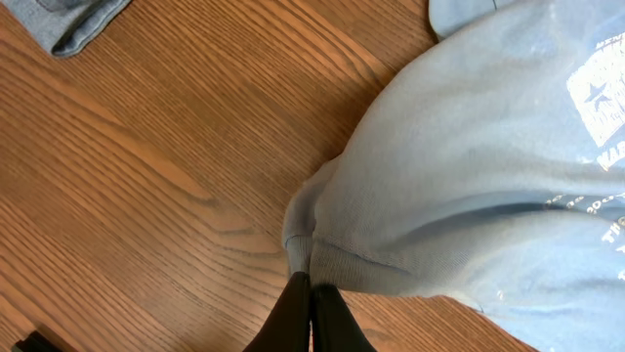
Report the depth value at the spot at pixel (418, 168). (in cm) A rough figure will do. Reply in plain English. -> The spot at pixel (418, 168) sits 21 cm from the camera.
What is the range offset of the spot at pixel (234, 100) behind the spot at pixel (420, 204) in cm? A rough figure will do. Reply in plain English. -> The spot at pixel (234, 100) is more remote from the camera than the spot at pixel (420, 204) by 4 cm.
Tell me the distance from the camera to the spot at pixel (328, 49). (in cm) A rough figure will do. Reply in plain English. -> The estimated depth of the spot at pixel (328, 49) from the camera is 23 cm.
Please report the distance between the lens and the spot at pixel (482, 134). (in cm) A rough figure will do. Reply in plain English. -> The camera sees the spot at pixel (482, 134) at a depth of 21 cm.
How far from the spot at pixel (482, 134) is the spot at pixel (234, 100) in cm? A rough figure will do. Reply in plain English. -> The Euclidean distance from the spot at pixel (234, 100) to the spot at pixel (482, 134) measures 18 cm.
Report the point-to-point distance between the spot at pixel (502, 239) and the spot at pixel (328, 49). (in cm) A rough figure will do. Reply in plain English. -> distance from the spot at pixel (502, 239) to the spot at pixel (328, 49) is roughly 18 cm
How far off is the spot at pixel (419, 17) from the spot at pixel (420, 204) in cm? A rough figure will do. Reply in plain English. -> The spot at pixel (419, 17) lies at a distance from the spot at pixel (420, 204) of about 13 cm.
